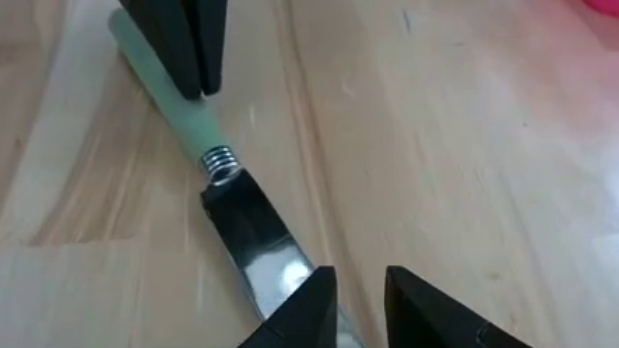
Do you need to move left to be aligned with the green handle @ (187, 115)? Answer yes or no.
yes
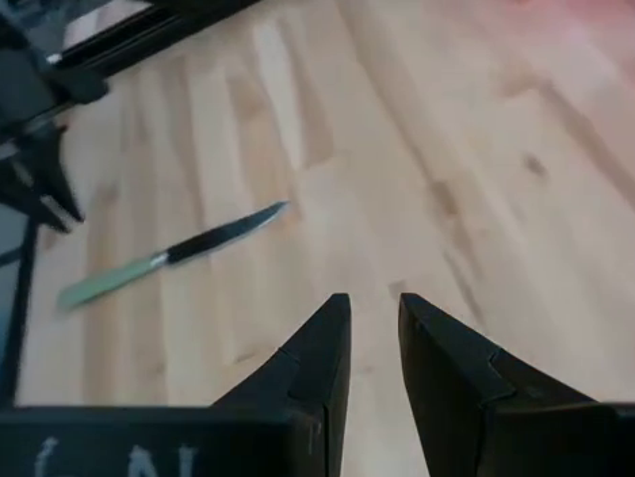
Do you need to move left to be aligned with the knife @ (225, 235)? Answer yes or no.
yes
